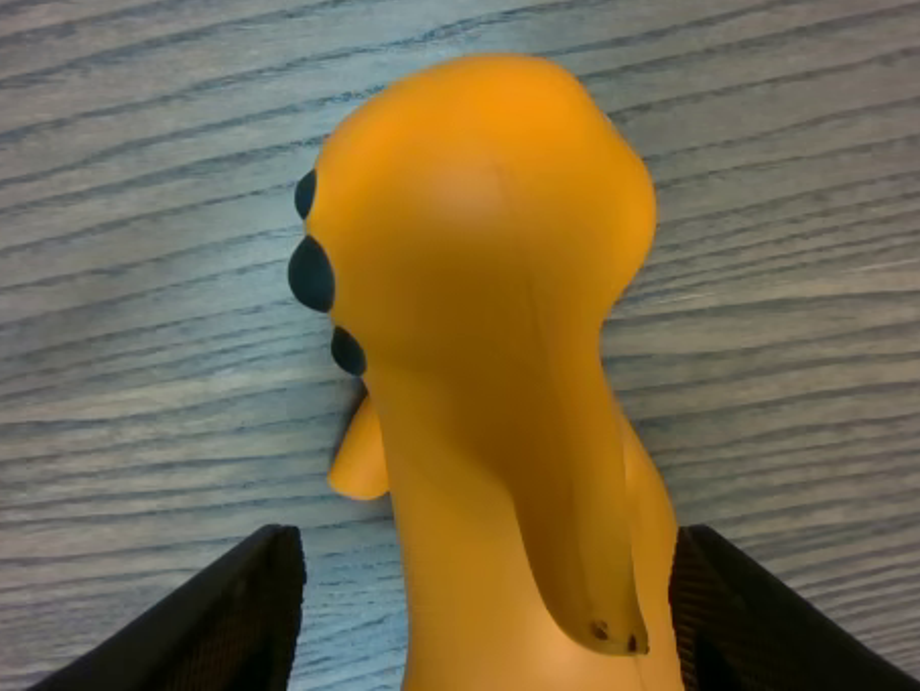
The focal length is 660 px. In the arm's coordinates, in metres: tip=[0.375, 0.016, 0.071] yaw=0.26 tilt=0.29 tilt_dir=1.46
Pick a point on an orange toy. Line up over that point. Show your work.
Orange toy: pixel (474, 196)
Spot straight below the gripper: (464, 514)
Error right in the picture ≈ 0.003 m
Error up in the picture ≈ 0.053 m
Picture right, in the arm's axes = (cos(yaw), sin(yaw)) = (cos(0.26), sin(0.26)) = (0.966, 0.257)
Picture up, in the arm's axes = (-sin(yaw), cos(yaw)) = (-0.257, 0.966)
Move = error right × picture right + error up × picture up = 0.003 × (0.966, 0.257) + 0.053 × (-0.257, 0.966) = (-0.011, 0.052) m
Target = tip + move = (0.375, 0.016) + (-0.011, 0.052) = (0.364, 0.068) m
Length of the move = √((-0.011)² + 0.052²) = 0.053 m
Lined up to begin with (within 0.02 m)? 0.053 ≥ 0.02, so no
